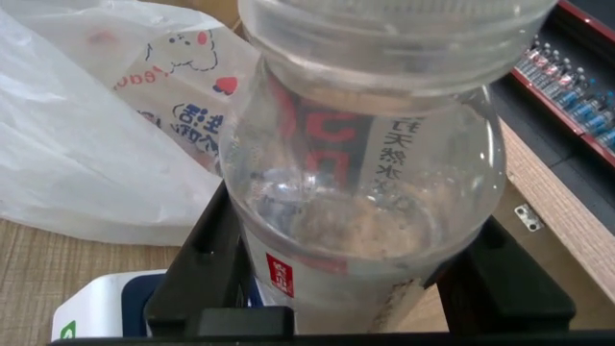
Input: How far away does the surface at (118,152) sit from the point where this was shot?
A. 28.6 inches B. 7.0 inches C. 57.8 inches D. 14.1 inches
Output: B
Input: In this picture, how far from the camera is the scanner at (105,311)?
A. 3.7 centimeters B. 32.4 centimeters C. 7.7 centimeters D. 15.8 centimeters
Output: D
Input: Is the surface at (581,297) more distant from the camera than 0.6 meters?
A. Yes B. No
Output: B
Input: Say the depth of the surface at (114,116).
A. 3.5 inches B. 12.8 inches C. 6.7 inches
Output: C
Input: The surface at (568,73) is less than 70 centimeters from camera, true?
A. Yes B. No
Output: B
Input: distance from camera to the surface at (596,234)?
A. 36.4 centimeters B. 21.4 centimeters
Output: B
